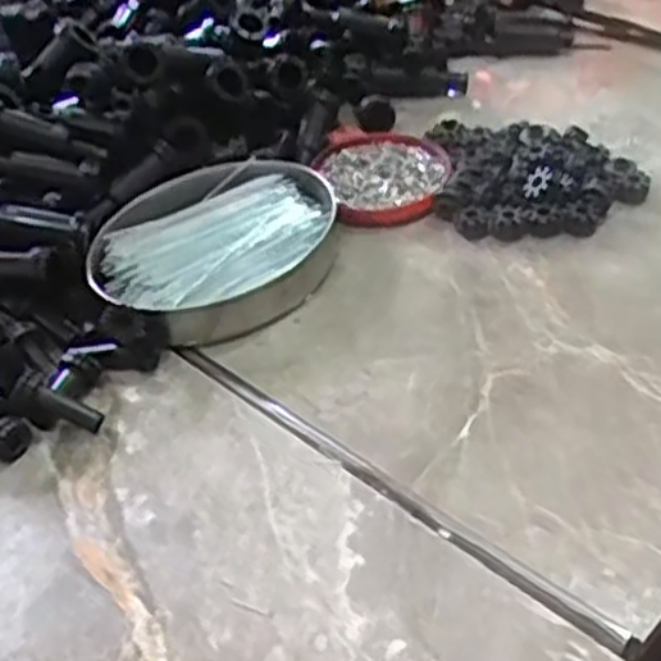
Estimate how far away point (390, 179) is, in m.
0.543
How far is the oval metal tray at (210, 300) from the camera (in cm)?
49.2
